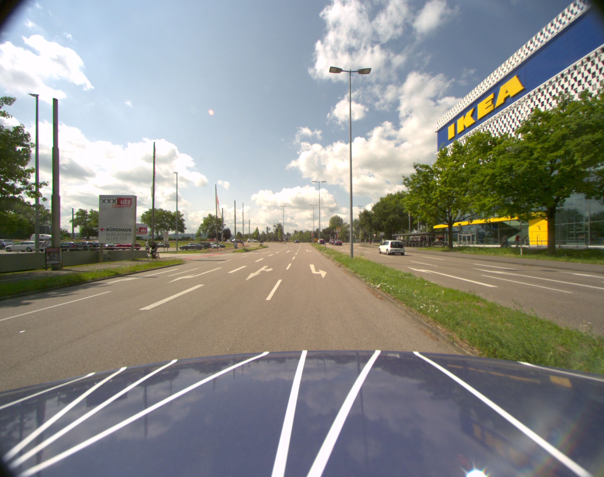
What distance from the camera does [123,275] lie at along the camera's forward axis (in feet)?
38.5

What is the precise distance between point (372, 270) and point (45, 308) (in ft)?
35.5

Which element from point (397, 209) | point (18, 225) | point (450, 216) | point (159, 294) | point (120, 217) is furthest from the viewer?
point (397, 209)

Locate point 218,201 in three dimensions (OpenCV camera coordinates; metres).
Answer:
(-14.43, -6.37, 37.64)

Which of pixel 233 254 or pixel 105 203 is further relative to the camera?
pixel 233 254

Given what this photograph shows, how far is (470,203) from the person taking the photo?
24313mm

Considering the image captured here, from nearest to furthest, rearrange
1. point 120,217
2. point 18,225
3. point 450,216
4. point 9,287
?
point 9,287, point 18,225, point 120,217, point 450,216

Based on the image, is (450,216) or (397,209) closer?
(450,216)

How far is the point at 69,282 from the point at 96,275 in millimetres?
1574

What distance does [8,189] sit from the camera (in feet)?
32.6

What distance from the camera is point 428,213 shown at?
30.1 meters

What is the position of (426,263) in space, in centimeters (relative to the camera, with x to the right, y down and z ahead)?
(847, 170, 1458)

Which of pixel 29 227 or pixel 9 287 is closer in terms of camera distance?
pixel 9 287

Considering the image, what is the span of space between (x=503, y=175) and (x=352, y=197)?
12.6 m

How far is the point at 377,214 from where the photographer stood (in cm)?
5407

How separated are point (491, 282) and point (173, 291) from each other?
38.7 feet

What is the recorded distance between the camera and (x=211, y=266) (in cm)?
1556

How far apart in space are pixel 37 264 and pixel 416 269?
2776 centimetres

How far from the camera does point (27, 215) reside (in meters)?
10.3

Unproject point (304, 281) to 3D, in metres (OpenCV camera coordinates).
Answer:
(0.12, 1.77, 8.85)

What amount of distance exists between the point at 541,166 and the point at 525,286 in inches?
474

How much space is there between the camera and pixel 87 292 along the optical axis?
324 inches

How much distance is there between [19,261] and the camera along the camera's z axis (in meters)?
16.4
